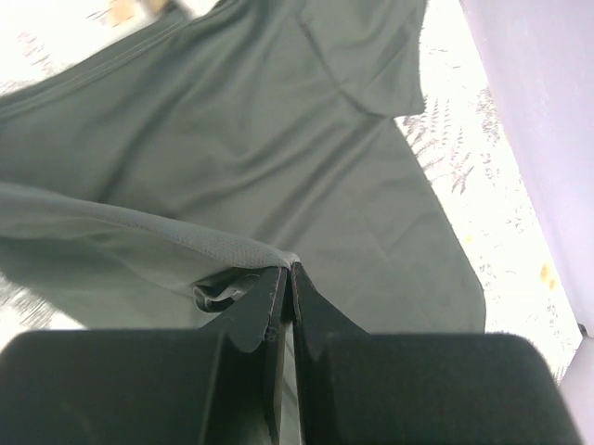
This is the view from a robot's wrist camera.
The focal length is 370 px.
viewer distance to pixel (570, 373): 720 mm
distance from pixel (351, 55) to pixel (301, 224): 163 mm
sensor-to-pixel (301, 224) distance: 329 mm
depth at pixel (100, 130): 237 mm
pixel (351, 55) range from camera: 334 mm
